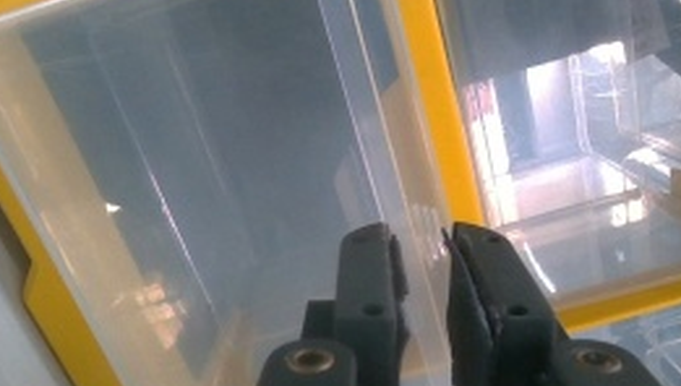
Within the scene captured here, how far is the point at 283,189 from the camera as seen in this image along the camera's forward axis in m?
0.179

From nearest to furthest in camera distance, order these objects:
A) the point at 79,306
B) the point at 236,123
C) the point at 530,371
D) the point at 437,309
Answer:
the point at 530,371 < the point at 437,309 < the point at 79,306 < the point at 236,123

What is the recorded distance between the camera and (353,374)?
68mm

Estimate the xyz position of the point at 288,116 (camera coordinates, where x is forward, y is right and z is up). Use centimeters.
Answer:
(16.8, -1.5, 2.2)

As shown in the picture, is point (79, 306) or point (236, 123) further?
point (236, 123)

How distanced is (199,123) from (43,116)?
0.046 metres

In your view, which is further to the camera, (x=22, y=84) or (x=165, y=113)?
(x=165, y=113)

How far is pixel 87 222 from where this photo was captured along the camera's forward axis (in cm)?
14.2

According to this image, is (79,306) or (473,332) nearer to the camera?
(473,332)

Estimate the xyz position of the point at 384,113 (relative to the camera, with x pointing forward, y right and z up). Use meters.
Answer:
(0.105, 0.008, 0.014)

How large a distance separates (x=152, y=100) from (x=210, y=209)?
0.037m

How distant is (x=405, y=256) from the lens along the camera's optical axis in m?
0.116

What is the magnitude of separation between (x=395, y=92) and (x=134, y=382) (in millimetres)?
105

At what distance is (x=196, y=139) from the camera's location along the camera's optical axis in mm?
170

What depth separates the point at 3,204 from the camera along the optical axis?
5.42 inches

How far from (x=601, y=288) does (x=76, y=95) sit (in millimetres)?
154

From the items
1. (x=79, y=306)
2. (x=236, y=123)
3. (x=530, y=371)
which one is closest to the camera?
(x=530, y=371)

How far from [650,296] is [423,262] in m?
0.086

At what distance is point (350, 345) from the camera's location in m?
0.078

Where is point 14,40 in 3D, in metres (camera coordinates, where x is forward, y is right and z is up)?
(0.114, -0.063, 0.029)

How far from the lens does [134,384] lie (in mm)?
150

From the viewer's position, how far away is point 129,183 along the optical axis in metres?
0.167

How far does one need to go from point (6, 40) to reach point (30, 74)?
11mm
